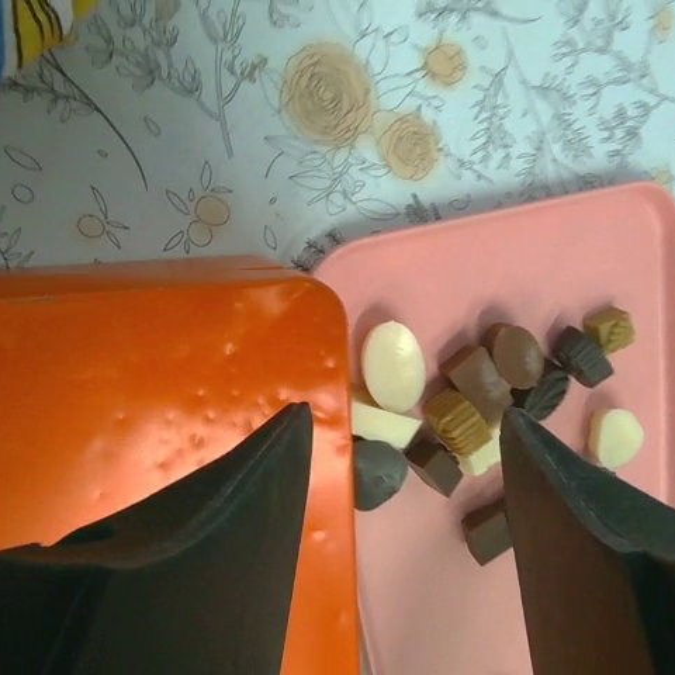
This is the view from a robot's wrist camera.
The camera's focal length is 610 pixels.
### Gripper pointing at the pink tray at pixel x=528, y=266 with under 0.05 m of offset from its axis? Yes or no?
No.

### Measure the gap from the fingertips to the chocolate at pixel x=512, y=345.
It's 0.144 m.

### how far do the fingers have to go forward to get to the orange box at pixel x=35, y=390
Still 0.007 m.

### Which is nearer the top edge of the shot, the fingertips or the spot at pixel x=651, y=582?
The fingertips are nearer the top of the shot than the spot at pixel x=651, y=582.

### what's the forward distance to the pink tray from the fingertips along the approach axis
0.140 m.

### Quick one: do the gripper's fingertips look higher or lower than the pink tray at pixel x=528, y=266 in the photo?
The gripper's fingertips are lower in the photo.

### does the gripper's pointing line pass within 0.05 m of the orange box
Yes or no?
No.

